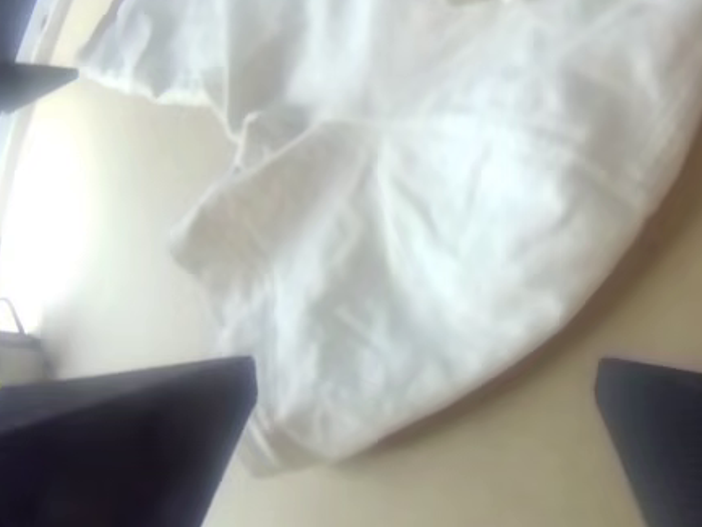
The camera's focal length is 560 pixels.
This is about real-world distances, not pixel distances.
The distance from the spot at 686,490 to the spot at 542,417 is 127 mm.
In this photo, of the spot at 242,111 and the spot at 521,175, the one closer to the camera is the spot at 521,175.
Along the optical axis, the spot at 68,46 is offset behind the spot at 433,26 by 411 mm.
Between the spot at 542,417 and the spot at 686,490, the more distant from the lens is the spot at 542,417.
